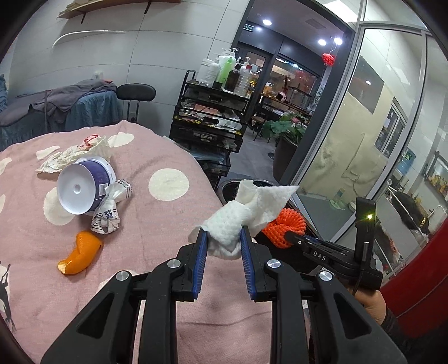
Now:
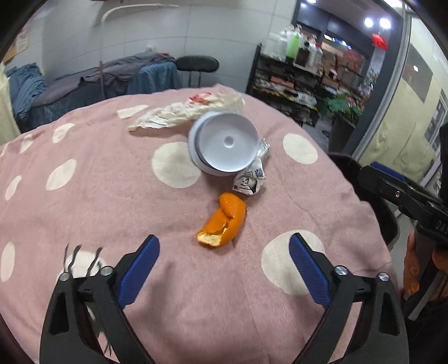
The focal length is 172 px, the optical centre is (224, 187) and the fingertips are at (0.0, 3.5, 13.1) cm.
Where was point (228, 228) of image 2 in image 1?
[73, 262]
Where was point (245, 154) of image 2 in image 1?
[87, 199]
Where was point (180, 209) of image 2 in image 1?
[55, 243]
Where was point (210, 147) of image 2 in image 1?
[65, 193]
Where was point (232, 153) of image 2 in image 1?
[79, 198]
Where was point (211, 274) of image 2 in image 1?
[60, 294]
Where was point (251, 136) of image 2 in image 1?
[91, 183]
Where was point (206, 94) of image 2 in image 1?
[92, 137]
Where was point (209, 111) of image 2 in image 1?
[80, 157]
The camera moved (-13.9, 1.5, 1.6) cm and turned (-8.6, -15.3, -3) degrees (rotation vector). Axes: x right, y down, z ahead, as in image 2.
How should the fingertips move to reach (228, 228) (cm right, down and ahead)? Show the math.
Same point in image 1: (73, 262)
Lens distortion: too large to triangulate
Estimated depth ~ 16.1 cm
Right of the camera = (x - centre x) * depth / focal length = (228 - 224) * 16.1 / 172 = 0.4 cm
Down from the camera = (y - centre y) * depth / focal length = (228 - 187) * 16.1 / 172 = 3.8 cm
Offset = (right, down, depth) - fingertips = (0.4, 3.8, 16.1) - (0.0, 3.5, 13.1) = (0.4, 0.3, 3.0) cm
If I closed now, would that point be between the fingertips? no
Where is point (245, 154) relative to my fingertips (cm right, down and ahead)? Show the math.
Same point in image 1: (87, 199)
Lens distortion: too large to triangulate
Estimated depth ~ 17.8 cm
Right of the camera = (x - centre x) * depth / focal length = (245 - 224) * 17.8 / 172 = 2.2 cm
Down from the camera = (y - centre y) * depth / focal length = (154 - 187) * 17.8 / 172 = -3.4 cm
Offset = (right, down, depth) - fingertips = (2.2, -3.4, 17.8) - (0.0, 3.5, 13.1) = (2.2, -6.9, 4.7) cm
If I closed now, would that point be between the fingertips? no
